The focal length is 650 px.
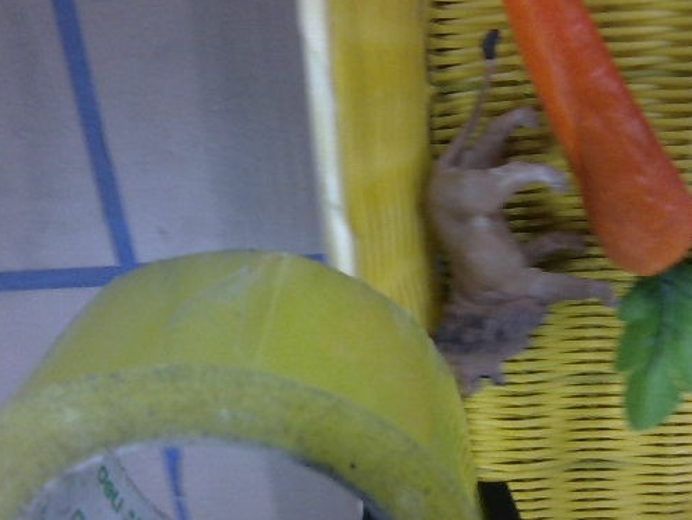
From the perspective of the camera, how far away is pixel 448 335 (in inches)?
10.42

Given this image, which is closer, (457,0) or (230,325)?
(230,325)

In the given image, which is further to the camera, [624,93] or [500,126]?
[500,126]

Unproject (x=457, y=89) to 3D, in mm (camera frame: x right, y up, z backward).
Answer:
(45, 69, -262)

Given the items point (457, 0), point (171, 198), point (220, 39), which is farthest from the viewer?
point (171, 198)

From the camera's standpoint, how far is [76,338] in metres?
0.123

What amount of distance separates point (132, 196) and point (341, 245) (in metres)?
0.128

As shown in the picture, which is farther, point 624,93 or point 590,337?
point 590,337

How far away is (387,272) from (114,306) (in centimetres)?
13.0

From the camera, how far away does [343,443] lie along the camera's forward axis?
110 mm

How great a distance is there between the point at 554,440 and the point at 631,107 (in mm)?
158

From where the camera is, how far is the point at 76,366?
112 millimetres

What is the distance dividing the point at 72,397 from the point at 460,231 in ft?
0.568

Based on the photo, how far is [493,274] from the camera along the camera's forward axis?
252 millimetres

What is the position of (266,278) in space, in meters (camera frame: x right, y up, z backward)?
(-0.016, -0.004, -0.135)

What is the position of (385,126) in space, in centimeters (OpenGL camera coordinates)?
(1.5, 4.8, -23.9)

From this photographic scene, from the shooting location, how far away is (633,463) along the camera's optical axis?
11.89 inches

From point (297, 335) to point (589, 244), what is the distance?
0.192 m

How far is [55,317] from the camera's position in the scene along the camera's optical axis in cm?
33.2

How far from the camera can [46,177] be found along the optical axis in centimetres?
31.0

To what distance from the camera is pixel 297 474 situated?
0.340 metres

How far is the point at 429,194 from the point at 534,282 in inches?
2.13

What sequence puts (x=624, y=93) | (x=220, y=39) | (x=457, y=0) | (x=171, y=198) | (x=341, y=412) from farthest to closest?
1. (x=171, y=198)
2. (x=220, y=39)
3. (x=457, y=0)
4. (x=624, y=93)
5. (x=341, y=412)
